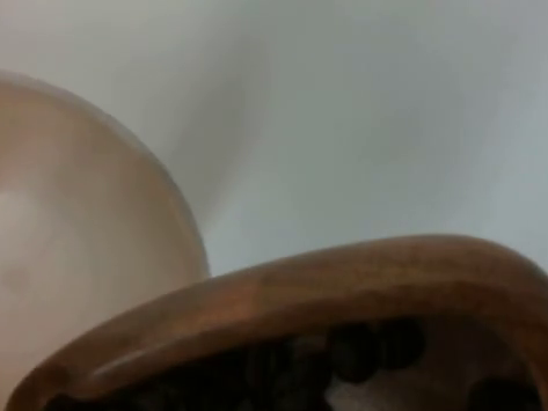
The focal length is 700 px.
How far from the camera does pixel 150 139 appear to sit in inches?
14.54

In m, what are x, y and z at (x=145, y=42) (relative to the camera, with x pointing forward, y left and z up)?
(0.371, 0.066, 0.084)

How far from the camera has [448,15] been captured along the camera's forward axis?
1.278ft

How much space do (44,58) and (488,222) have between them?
24.9cm

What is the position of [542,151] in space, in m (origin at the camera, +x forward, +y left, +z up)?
(0.392, -0.148, 0.030)

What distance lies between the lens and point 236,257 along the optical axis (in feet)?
1.219

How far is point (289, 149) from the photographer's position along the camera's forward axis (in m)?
0.377

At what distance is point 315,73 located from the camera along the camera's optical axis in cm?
38.0

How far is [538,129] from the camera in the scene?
1.287 feet

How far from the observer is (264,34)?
378 millimetres

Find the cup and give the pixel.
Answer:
(348, 290)

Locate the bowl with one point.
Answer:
(57, 268)

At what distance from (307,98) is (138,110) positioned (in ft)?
0.292

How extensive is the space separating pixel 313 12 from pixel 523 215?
0.159 m

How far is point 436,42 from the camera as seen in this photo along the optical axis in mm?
388

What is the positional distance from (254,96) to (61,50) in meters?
0.100
